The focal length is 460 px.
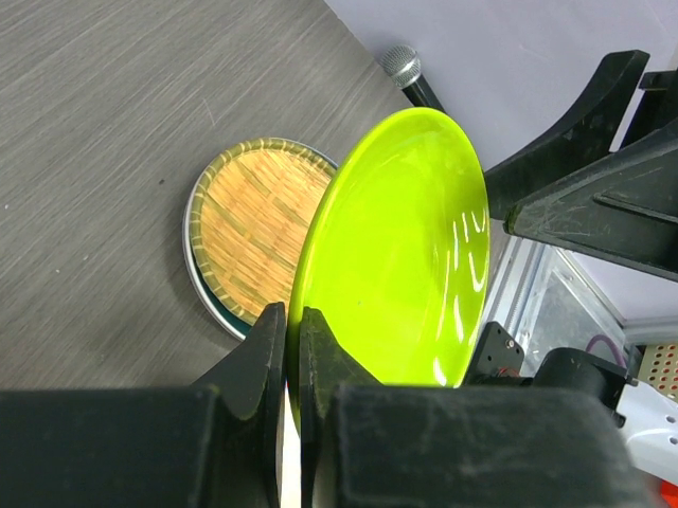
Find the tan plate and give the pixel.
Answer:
(256,222)

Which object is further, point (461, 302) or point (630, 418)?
point (630, 418)

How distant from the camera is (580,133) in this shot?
0.25 m

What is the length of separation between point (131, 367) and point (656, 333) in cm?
77.3

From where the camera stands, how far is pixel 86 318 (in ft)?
1.06

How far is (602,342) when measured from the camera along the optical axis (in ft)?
2.40

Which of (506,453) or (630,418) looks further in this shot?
(630,418)

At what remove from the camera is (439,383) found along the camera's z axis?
229 millimetres

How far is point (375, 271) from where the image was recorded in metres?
0.20

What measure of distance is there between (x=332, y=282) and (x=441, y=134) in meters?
0.08

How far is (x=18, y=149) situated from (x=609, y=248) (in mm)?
382

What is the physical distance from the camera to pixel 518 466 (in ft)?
0.10

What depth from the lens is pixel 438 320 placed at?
0.765 ft

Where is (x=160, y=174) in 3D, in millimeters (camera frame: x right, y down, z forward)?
(-154, -69, 382)

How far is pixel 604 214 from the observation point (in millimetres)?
205

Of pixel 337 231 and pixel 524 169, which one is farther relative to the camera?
pixel 524 169

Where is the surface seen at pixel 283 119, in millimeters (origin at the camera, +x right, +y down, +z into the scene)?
(-59, -141, 474)

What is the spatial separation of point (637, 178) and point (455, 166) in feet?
0.24

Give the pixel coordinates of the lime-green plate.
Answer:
(400, 255)
